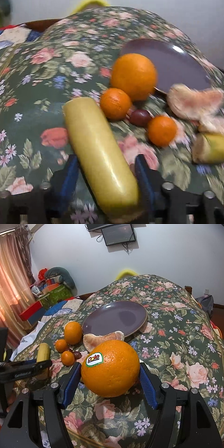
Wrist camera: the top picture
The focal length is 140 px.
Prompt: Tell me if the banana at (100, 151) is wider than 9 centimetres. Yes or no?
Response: no

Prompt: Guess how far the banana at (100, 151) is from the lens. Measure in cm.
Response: 10.8 centimetres

